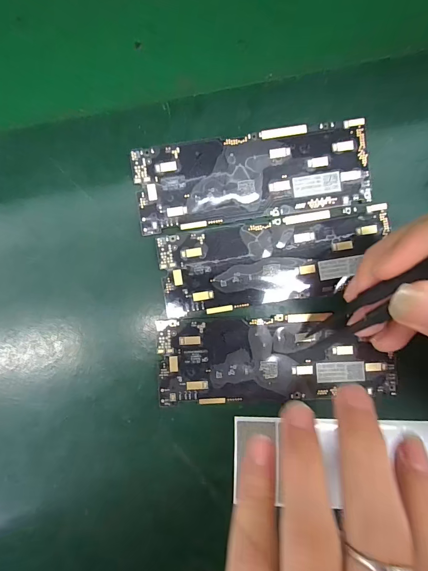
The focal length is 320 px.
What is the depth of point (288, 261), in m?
0.17
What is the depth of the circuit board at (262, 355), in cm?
16.8
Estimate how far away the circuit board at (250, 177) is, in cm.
16.9
